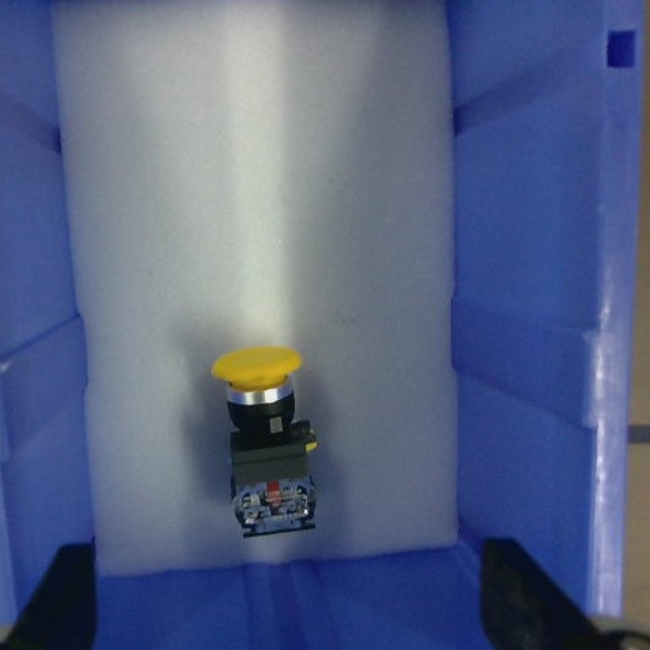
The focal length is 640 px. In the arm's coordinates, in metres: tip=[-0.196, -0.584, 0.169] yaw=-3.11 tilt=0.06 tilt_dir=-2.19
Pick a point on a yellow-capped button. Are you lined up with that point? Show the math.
Yellow-capped button: at (262, 439)
Spot straight below the gripper: (258, 450)
Gap right in the image ~ 0.002 m
Gap up in the image ~ 0.004 m
Image right, in the arm's axes = (cos(yaw), sin(yaw)) = (cos(-3.11), sin(-3.11)) = (-1.000, -0.032)
Image up, in the arm's axes = (-sin(yaw), cos(yaw)) = (0.032, -1.000)
Move = gap right * image right + gap up * image up = 0.002 * (-1.000, -0.032) + 0.004 * (0.032, -1.000) = (-0.002, -0.004) m
Goal = tip + move = (-0.196, -0.584) + (-0.002, -0.004) = (-0.198, -0.588) m
Distance to move = sqrt((-0.002)**2 + (-0.004)**2) = 0.004 m
Lined up (within 0.02 m)? 0.004 < 0.02, so yes
